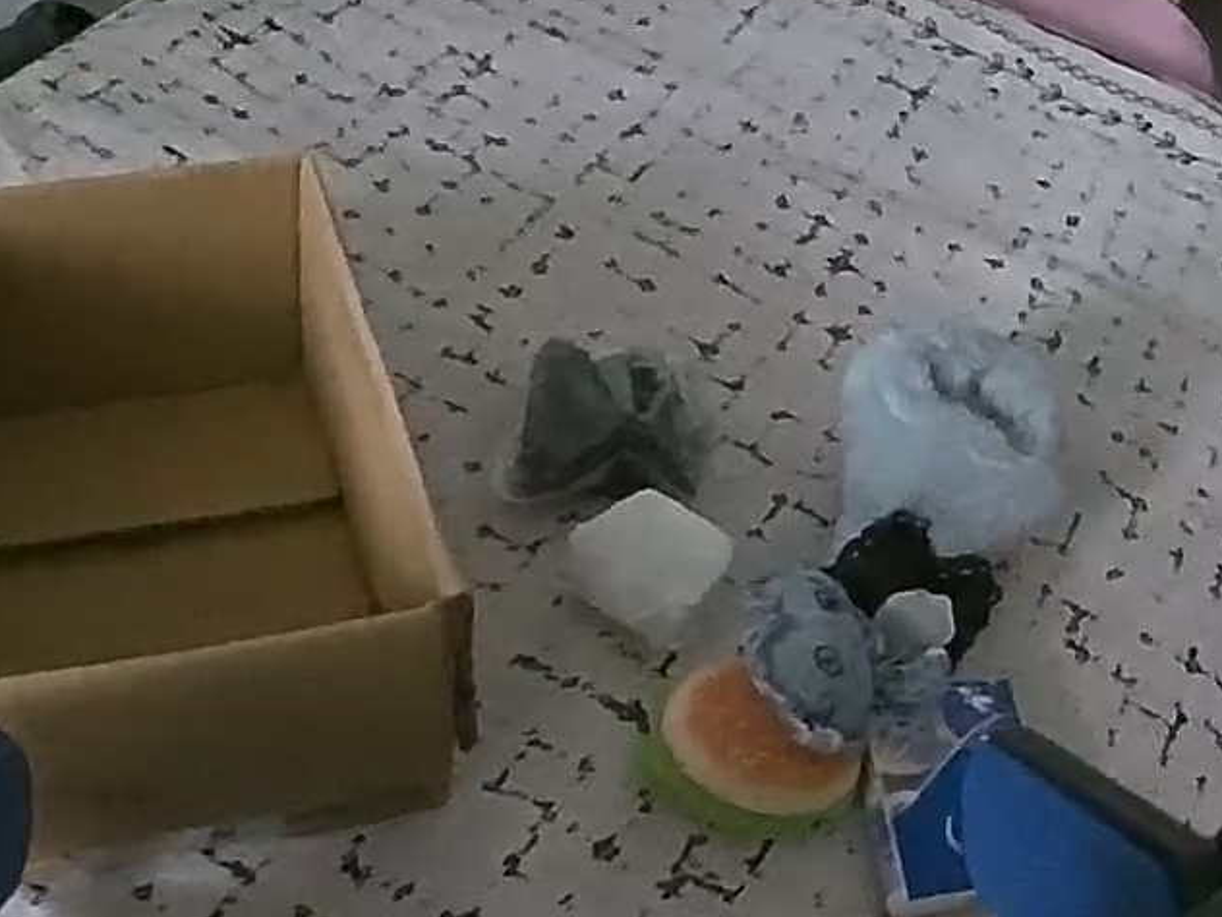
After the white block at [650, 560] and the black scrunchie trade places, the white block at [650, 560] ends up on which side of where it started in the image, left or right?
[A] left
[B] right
B
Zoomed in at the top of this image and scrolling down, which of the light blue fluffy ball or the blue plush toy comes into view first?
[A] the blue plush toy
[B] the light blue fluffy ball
B
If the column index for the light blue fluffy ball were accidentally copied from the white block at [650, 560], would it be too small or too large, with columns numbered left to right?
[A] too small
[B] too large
A
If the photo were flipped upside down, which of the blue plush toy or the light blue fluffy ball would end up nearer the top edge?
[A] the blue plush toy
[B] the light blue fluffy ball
A
